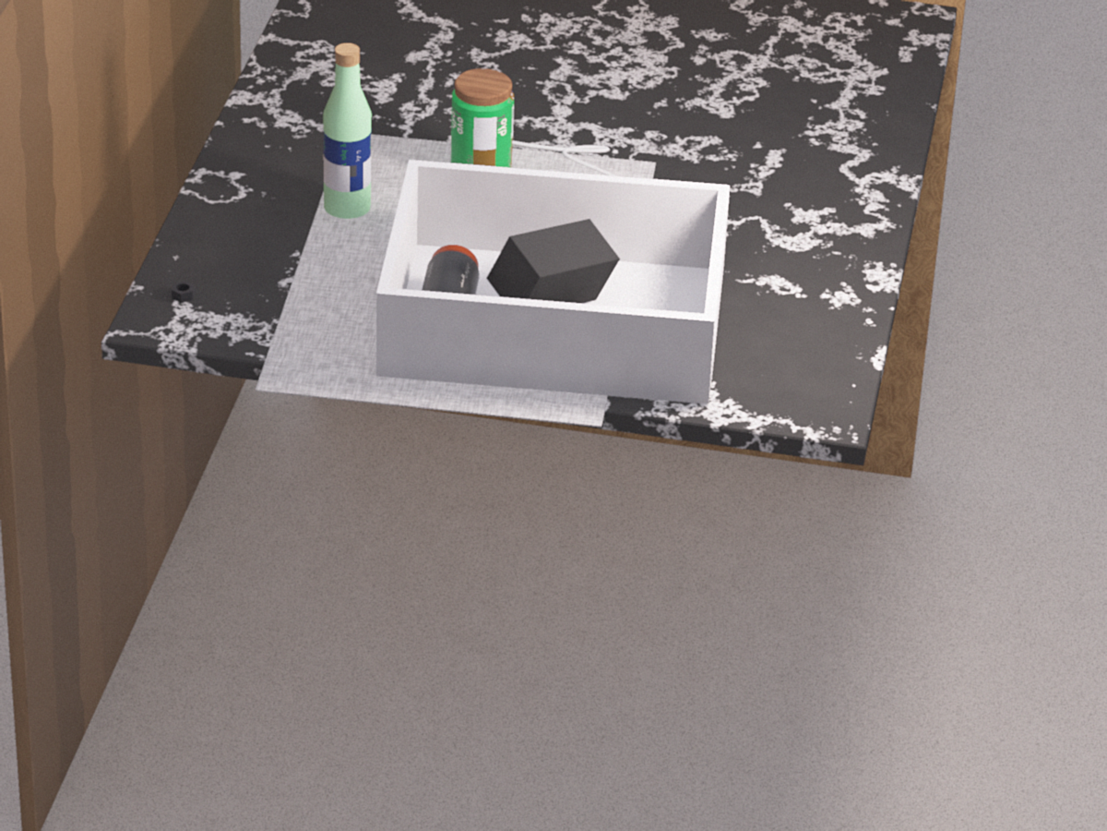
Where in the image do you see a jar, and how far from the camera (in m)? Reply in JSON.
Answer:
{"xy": [482, 119], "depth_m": 4.646}

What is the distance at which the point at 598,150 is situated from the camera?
4.801 metres

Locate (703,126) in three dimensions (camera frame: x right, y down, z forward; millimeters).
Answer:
(200, -386, 4869)

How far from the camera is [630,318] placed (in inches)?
168.81

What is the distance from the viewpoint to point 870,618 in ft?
17.571

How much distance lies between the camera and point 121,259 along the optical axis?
492.8cm

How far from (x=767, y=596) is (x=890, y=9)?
888 millimetres

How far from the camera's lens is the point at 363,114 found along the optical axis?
15.013 feet

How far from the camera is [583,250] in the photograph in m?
4.446

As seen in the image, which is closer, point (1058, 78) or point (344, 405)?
point (344, 405)

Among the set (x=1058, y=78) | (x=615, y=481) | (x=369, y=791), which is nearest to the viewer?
(x=369, y=791)

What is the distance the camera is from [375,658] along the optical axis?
524.2 centimetres

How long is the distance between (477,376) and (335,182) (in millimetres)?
408

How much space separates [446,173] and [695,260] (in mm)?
332

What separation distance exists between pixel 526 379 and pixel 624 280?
265 mm

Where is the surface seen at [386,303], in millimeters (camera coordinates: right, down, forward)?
(-197, -132, 4309)

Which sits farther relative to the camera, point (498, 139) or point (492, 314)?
point (498, 139)

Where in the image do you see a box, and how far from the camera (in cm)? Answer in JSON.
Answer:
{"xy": [554, 264], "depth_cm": 440.7}

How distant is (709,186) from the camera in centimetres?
451.9
